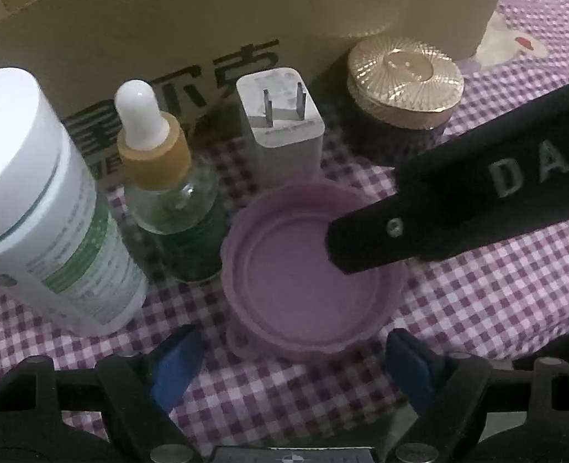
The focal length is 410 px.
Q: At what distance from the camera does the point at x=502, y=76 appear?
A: ~21.3 centimetres.
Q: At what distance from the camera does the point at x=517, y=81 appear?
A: ~21.1 centimetres.
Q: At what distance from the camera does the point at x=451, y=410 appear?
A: ~7.2 centimetres.
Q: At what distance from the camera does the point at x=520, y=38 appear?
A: ~23.5 centimetres.
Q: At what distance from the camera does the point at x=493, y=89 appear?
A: ~20.7 centimetres.
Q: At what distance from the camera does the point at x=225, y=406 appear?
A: ~14.3 centimetres.
